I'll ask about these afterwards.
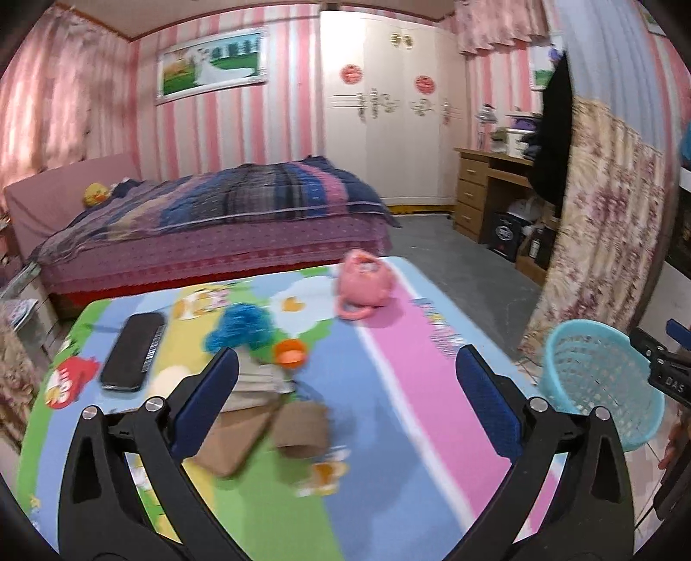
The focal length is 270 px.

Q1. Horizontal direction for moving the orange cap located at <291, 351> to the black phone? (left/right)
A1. left

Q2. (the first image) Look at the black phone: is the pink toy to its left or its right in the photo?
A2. right

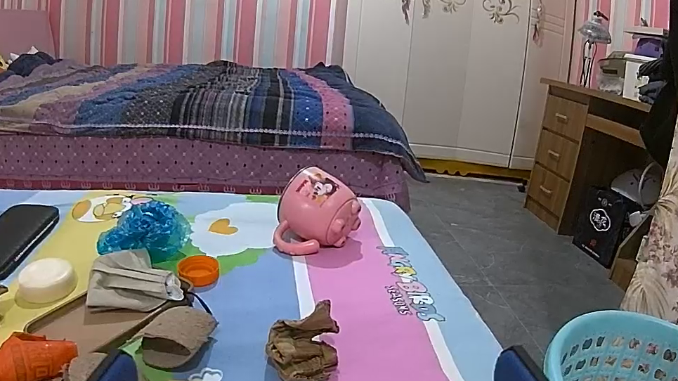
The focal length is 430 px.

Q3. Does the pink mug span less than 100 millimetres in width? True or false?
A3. true

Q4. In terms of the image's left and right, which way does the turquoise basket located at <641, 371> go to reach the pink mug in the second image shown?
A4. left

